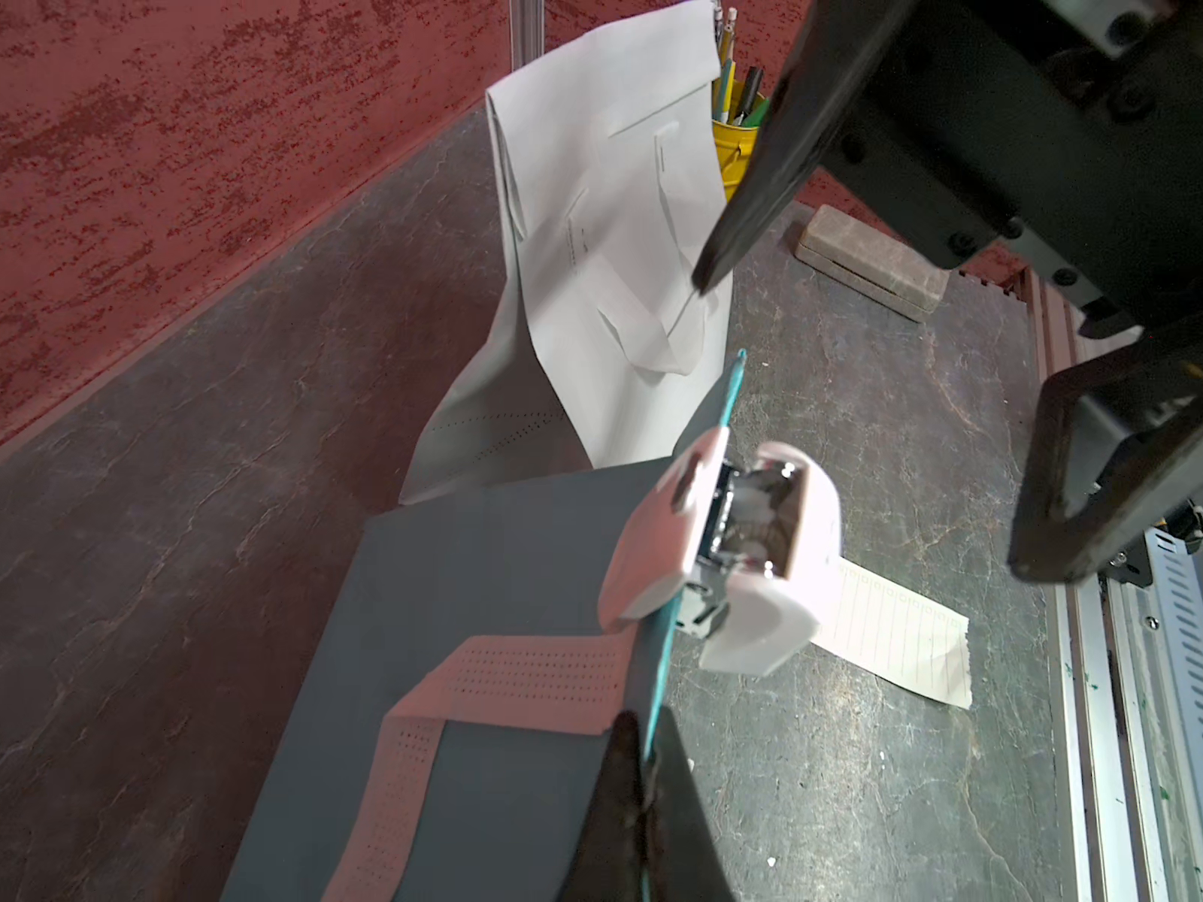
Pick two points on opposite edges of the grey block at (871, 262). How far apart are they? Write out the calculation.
True size: about 15.9 cm
Endpoints: (806, 228), (940, 299)
Size in pixels = sqrt((940 - 806)^2 + (299 - 228)^2) = 152 px
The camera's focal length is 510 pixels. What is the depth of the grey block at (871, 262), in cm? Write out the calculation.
Distance from the camera = focal length * true size / size in pixels = 510 * 15.9 / 152 = 53.3 cm
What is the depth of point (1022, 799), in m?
0.327
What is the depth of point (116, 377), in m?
0.367
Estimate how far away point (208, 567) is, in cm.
31.4
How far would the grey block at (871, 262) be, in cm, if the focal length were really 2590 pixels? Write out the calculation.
Distance from the camera = focal length * true size / size in pixels = 2590 * 15.9 / 152 = 270.9 cm
